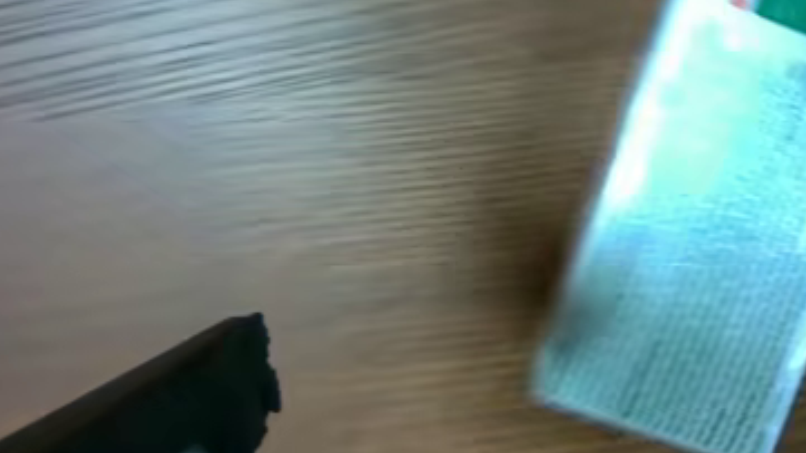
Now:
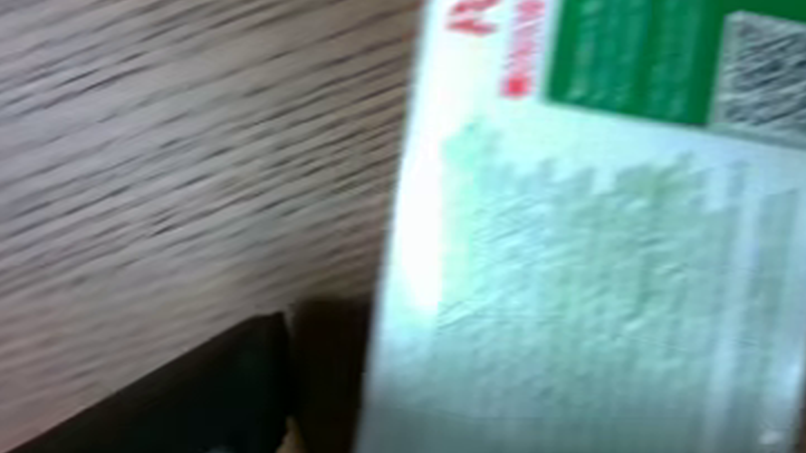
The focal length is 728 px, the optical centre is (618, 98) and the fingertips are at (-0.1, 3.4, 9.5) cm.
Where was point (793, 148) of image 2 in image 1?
out of view
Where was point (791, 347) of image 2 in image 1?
out of view
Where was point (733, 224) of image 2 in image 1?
out of view
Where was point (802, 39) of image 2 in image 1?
out of view
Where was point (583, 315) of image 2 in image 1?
[751, 142]
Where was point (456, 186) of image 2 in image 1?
[694, 54]
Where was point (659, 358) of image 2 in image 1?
[790, 177]
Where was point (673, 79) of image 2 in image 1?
out of view
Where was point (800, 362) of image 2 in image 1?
out of view
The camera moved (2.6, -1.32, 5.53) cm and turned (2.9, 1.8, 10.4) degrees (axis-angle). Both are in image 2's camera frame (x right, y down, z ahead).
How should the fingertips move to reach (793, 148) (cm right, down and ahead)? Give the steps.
In image 1: out of view, so can't triangulate
Depth by eye ~ 8.2 cm
Right of the camera = (x - centre x) * depth / focal length = (793 - 618) * 8.2 / 728 = 2.0 cm
Down from the camera = (y - centre y) * depth / focal length = (148 - 98) * 8.2 / 728 = 0.6 cm
From the fingertips = (right, down, depth) - fingertips = (2.0, 0.6, 8.2) - (-0.1, 3.4, 9.5) = (2.1, -2.8, -1.3) cm
Between the fingers? no
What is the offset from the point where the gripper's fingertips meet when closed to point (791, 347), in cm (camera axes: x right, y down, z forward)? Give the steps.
In image 1: out of view, so can't triangulate
Depth by eye ~ 8.3 cm
Right of the camera = (x - centre x) * depth / focal length = (791 - 618) * 8.3 / 728 = 2.0 cm
Down from the camera = (y - centre y) * depth / focal length = (347 - 98) * 8.3 / 728 = 2.8 cm
From the fingertips = (right, down, depth) - fingertips = (2.0, 2.8, 8.3) - (-0.1, 3.4, 9.5) = (2.1, -0.6, -1.2) cm
Between the fingers? maybe
